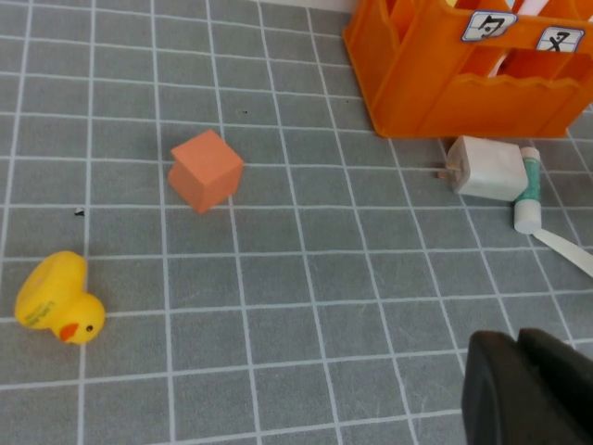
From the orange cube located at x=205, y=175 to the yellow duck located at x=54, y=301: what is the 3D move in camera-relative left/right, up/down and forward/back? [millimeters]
left by 69 millimetres, down by 74 millimetres and back by 70 millimetres
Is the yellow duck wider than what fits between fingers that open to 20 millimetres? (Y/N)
Y
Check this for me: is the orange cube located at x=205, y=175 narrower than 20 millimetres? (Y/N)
N
